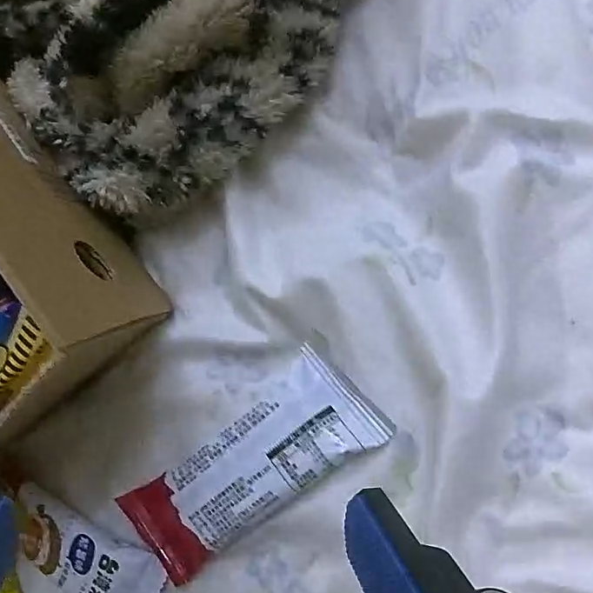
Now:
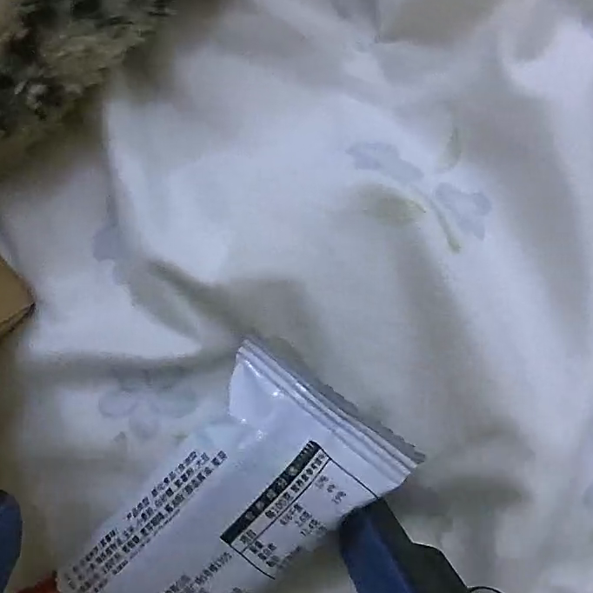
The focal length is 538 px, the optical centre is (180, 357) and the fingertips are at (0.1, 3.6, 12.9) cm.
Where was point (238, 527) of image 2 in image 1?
[277, 449]
